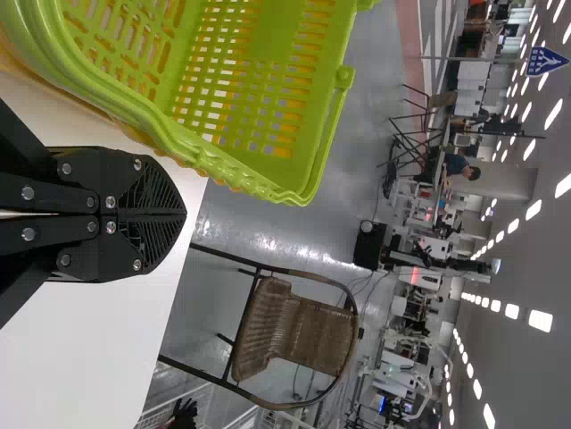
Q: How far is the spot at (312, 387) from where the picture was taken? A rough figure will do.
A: ~403 cm
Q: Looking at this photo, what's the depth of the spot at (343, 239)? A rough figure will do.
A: ~384 cm
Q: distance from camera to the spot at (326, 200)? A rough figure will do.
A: ~313 cm
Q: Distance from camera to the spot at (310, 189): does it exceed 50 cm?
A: no
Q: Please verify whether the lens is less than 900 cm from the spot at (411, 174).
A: yes
